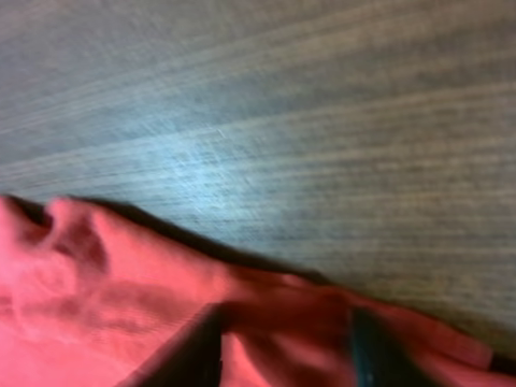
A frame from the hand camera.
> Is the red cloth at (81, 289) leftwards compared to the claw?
yes
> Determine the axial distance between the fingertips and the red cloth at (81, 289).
1.4 in
